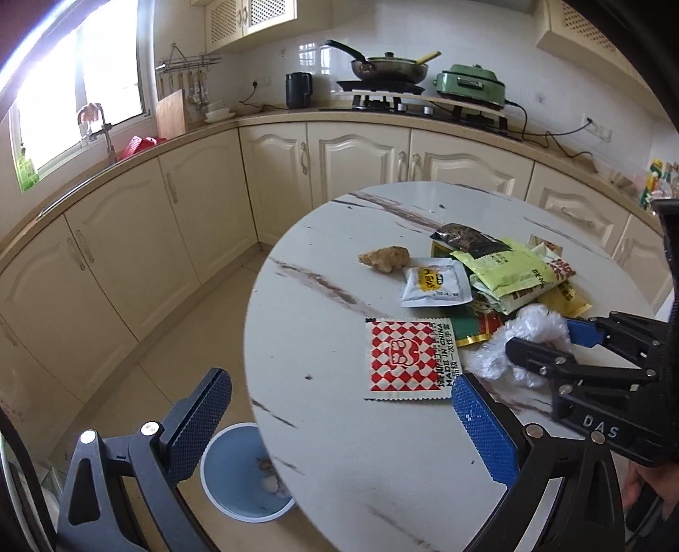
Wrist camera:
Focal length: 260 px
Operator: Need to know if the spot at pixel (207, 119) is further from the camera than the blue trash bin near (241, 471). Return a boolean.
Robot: true
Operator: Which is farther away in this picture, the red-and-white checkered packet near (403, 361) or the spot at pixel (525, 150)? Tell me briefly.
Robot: I'd go with the spot at pixel (525, 150).
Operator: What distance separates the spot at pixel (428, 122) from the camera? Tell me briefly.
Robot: Around 0.674 meters.
